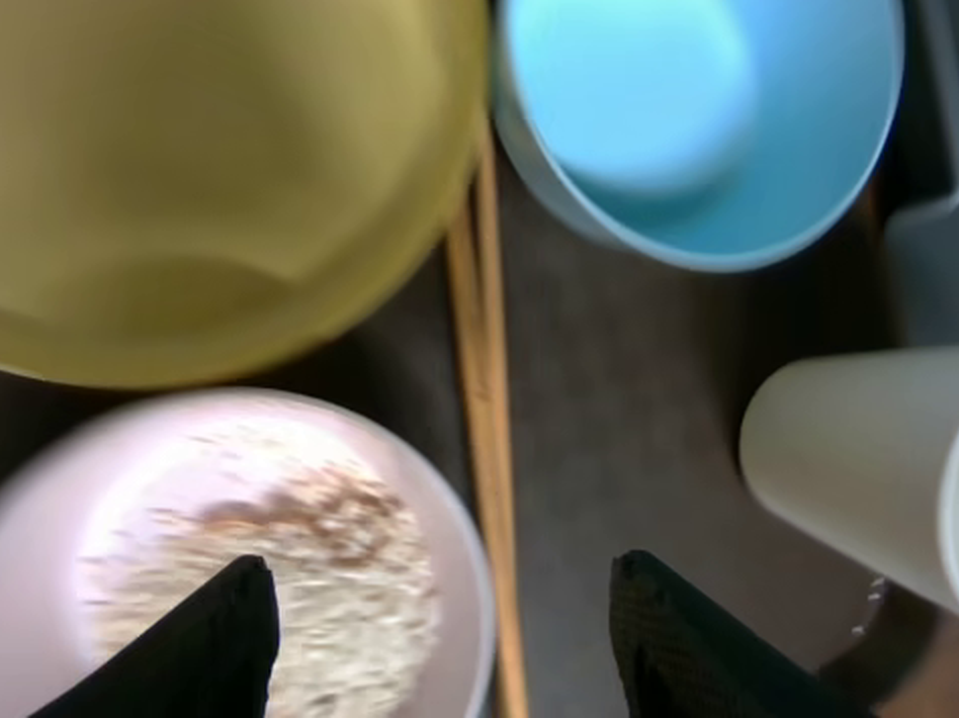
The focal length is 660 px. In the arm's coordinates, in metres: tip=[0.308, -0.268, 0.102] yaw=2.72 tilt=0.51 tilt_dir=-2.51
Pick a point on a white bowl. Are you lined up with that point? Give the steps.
White bowl: pixel (7, 656)
Spot straight below the gripper: (346, 473)
Offset right in the image ≈ -0.085 m
Offset up in the image ≈ -0.045 m
Image right, in the arm's axes = (cos(yaw), sin(yaw)) = (cos(2.72), sin(2.72)) = (-0.912, 0.409)
Image up, in the arm's axes = (-sin(yaw), cos(yaw)) = (-0.409, -0.912)
Move = offset right × image right + offset up × image up = -0.085 × (-0.912, 0.409) + (-0.045) × (-0.409, -0.912) = (0.096, 0.006) m
New position = tip + move = (0.308, -0.268) + (0.096, 0.006) = (0.404, -0.262) m
Distance to move = √(0.096² + 0.006²) = 0.096 m
Lined up (within 0.02 m)? 0.096 ≥ 0.02, so no
